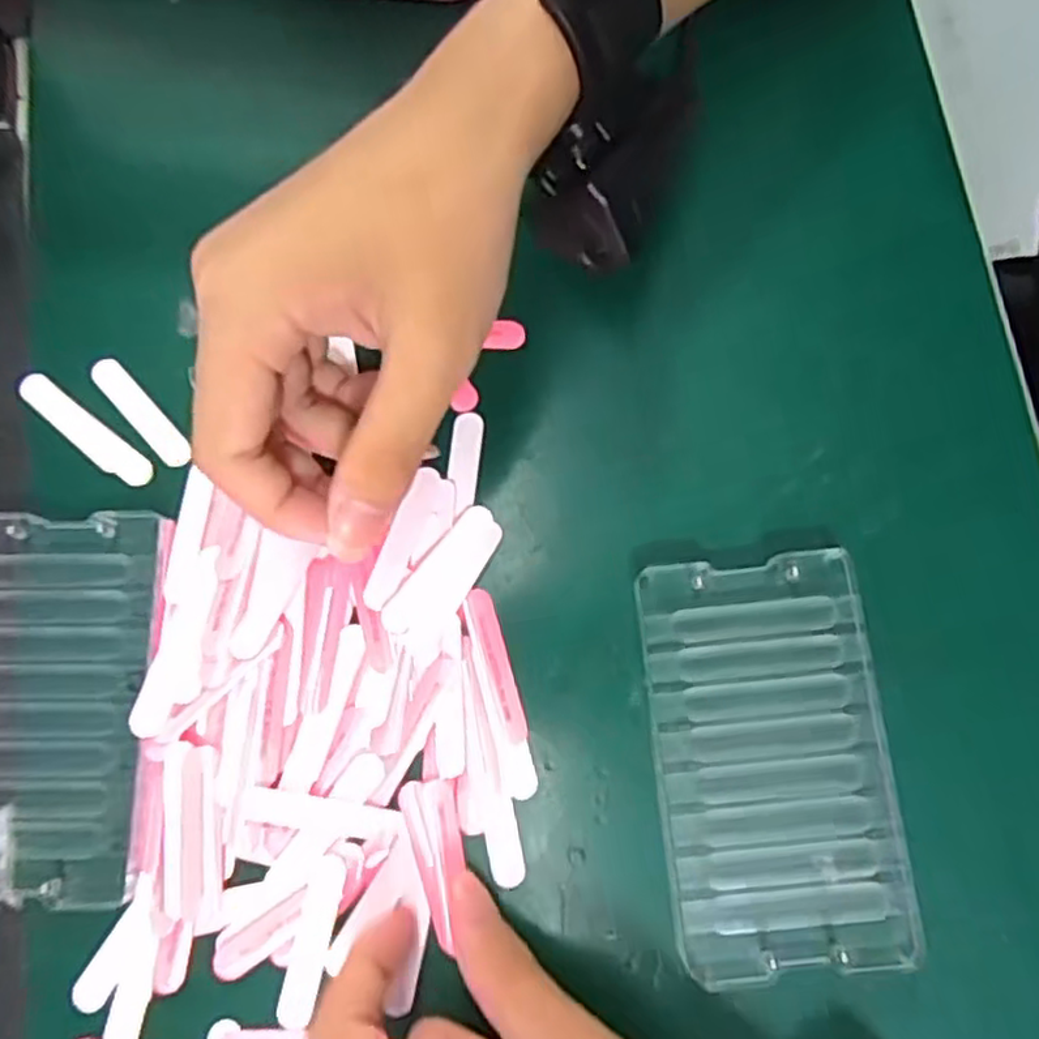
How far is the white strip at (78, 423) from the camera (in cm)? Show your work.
Edge pixels: (21, 381), (148, 484)
Physical span ~ 5.8 cm
Span in the image = sqrt((148 - 21)**2 + (484 - 381)**2) = 164 px
Focal length ~ 820 px
Depth = focal length * physical span / span in the image = 820 * 5.8 / 164 = 29.0 cm
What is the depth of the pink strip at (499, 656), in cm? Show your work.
Edge pixels: (473, 589), (517, 743)
Physical span ~ 5.2 cm
Span in the image = sqrt((517 - 473)**2 + (743 - 589)**2) = 160 px
Depth = focal length * physical span / span in the image = 820 * 5.2 / 160 = 26.6 cm
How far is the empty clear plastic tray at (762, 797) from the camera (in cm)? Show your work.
Edge pixels: (790, 551), (843, 972)
Physical span ~ 12.9 cm
Span in the image = sqrt((843 - 790)**2 + (972 - 551)**2) = 424 px
Depth = focal length * physical span / span in the image = 820 * 12.9 / 424 = 24.9 cm
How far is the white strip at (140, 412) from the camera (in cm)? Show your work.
Edge pixels: (96, 361), (186, 464)
Physical span ~ 4.9 cm
Span in the image = sqrt((186 - 96)**2 + (464 - 361)**2) = 137 px
Depth = focal length * physical span / span in the image = 820 * 4.9 / 137 = 29.3 cm
